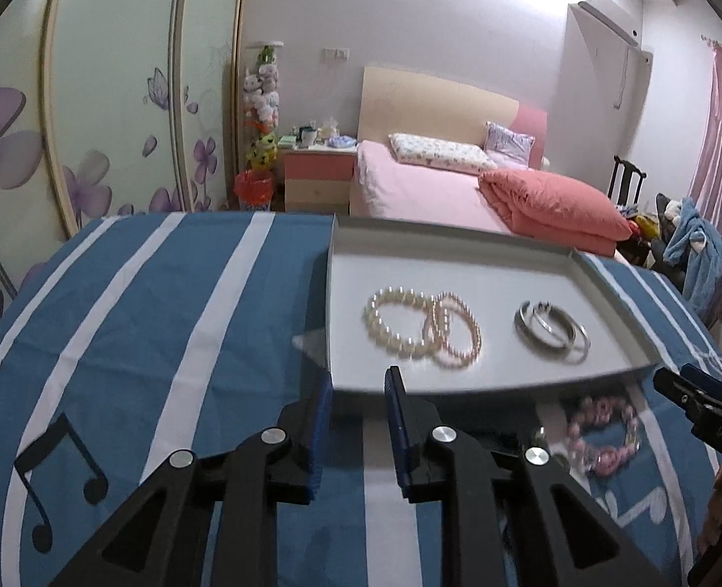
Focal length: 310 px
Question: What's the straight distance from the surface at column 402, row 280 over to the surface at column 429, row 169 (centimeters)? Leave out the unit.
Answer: 156

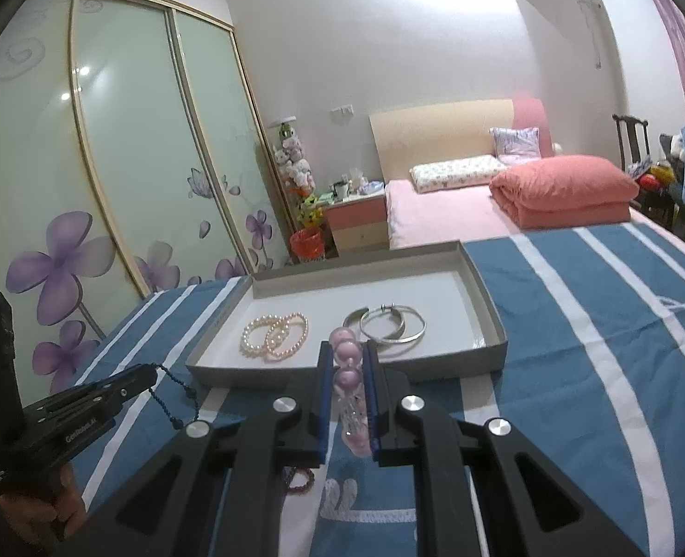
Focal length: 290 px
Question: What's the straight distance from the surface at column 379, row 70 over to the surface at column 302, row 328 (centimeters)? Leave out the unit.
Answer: 219

